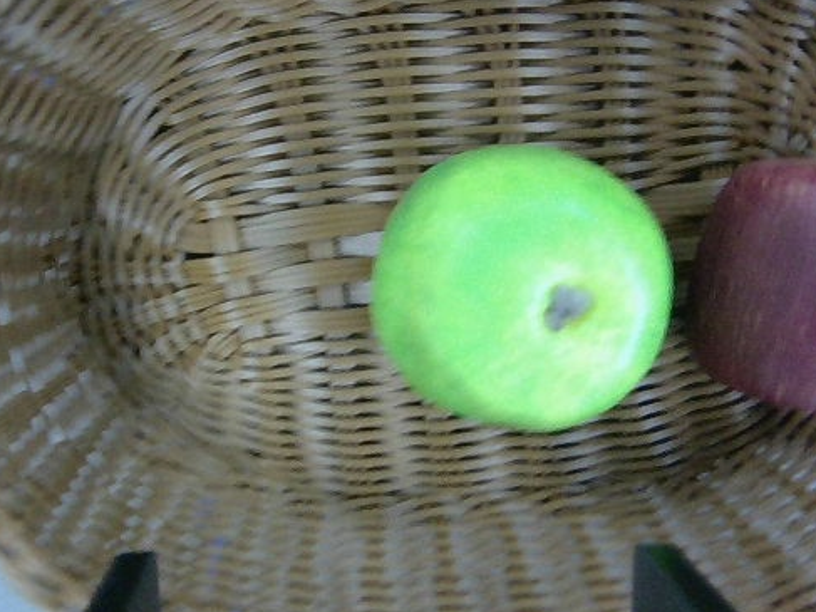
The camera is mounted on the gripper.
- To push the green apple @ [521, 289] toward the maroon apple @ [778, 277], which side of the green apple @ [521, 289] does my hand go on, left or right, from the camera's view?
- left
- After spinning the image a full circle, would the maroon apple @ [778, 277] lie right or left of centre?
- right
